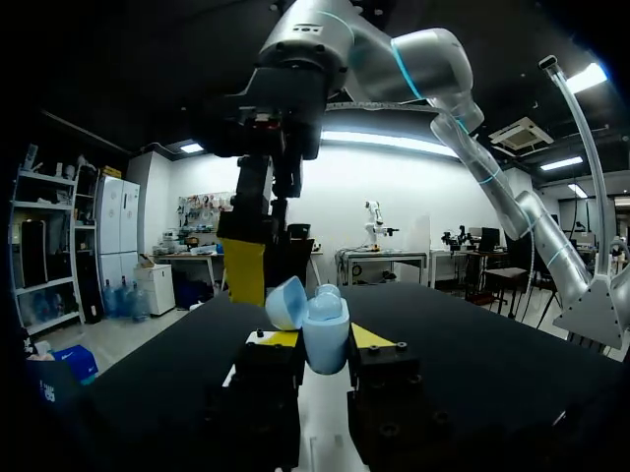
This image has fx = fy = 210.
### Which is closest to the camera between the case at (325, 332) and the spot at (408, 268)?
The case at (325, 332), by the look of it.

